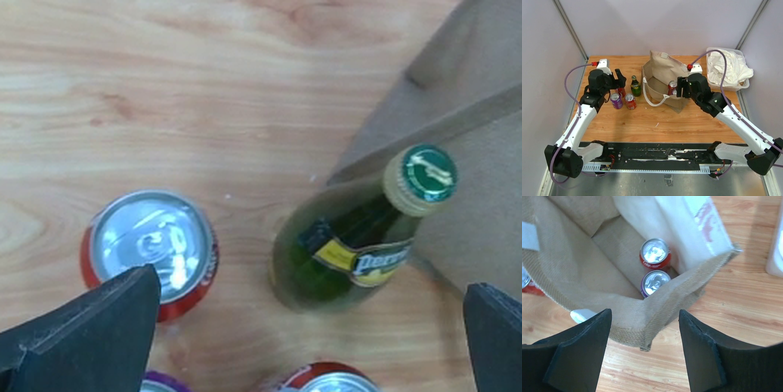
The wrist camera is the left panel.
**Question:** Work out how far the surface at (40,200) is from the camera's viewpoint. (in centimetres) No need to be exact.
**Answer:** 38 centimetres

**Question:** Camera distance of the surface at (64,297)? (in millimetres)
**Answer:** 363 millimetres

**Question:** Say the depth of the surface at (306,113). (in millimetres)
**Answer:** 440 millimetres

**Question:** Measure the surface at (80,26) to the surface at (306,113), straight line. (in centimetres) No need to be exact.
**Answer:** 17 centimetres

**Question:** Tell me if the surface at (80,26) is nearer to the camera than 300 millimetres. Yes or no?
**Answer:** No

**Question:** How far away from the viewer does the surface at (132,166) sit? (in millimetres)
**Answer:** 400 millimetres

